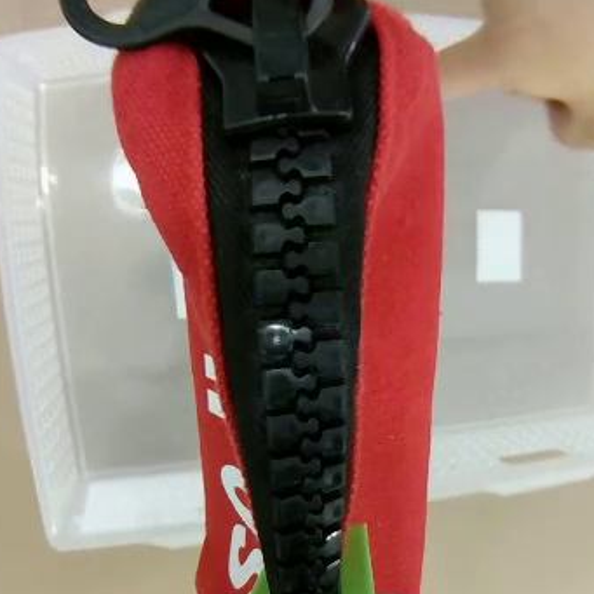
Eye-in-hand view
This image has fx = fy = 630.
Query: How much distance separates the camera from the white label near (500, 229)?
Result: 42.5 cm or so.
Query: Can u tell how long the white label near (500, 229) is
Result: Somewhere around 5.1 cm.
